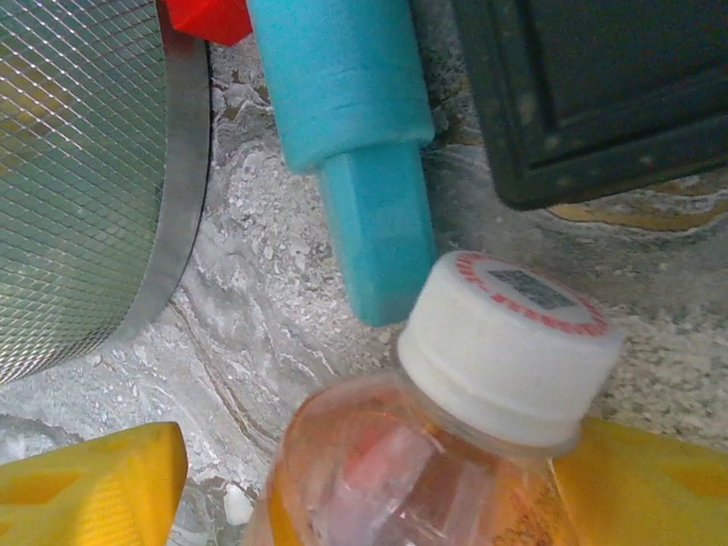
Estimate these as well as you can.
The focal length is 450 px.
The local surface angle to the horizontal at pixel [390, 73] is 57°.
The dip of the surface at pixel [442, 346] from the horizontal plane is 11°.
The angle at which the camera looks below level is 55°.
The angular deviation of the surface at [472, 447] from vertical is 50°.
